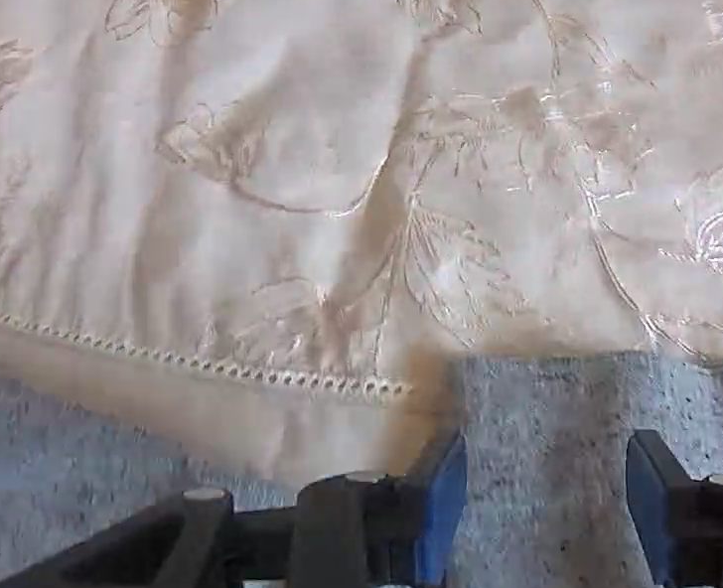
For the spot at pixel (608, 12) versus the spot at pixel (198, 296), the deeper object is the spot at pixel (608, 12).
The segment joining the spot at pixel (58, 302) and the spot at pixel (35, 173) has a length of 55 millimetres.
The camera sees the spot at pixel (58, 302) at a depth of 226 millimetres.
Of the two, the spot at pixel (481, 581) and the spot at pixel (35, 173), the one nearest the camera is the spot at pixel (481, 581).
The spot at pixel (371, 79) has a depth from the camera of 265 millimetres.
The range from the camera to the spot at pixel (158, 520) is 90 millimetres.
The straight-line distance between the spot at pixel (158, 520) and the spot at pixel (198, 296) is 140 millimetres.
